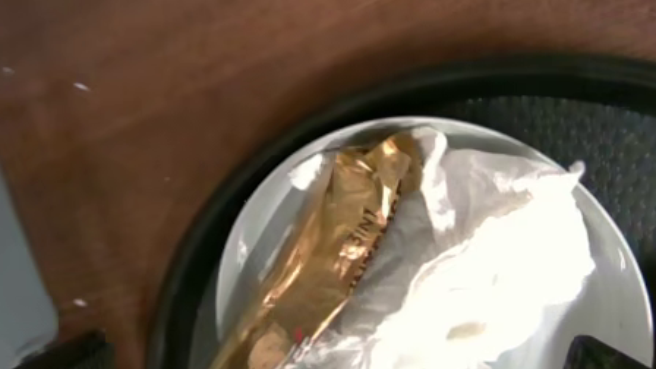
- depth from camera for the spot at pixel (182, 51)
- Approximately 25.3 centimetres
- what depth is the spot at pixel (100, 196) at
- Approximately 28.1 centimetres
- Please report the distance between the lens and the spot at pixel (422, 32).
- Approximately 21.3 centimetres
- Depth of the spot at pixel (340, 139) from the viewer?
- Approximately 20.4 centimetres
